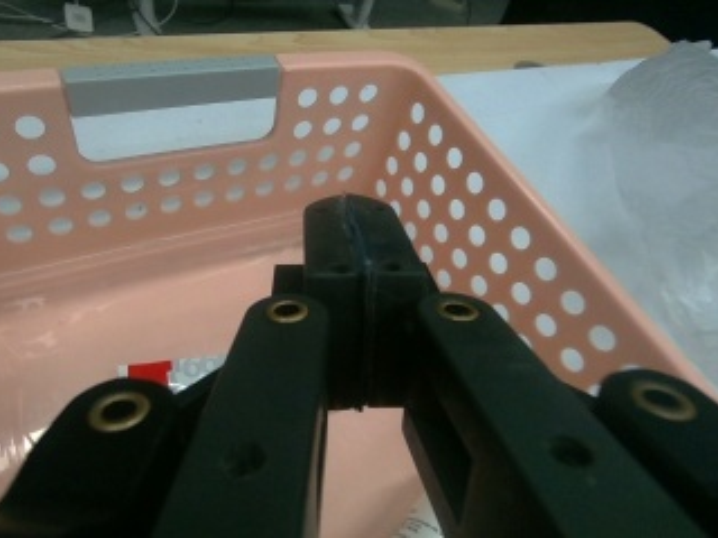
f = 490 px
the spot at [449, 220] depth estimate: 217 mm
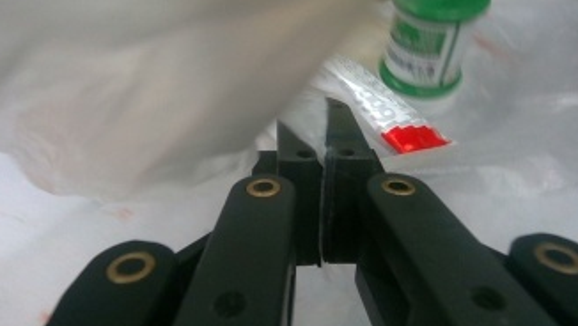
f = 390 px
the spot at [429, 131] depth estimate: 173 mm
